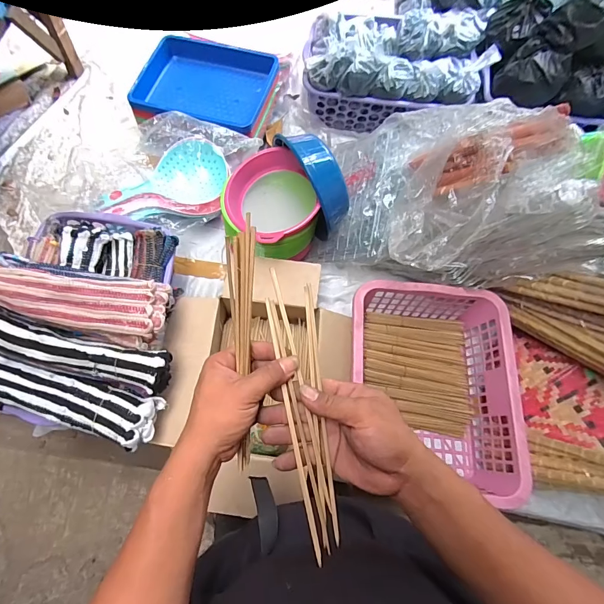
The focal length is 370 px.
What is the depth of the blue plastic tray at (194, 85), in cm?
94.3
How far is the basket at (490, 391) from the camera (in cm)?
76.5
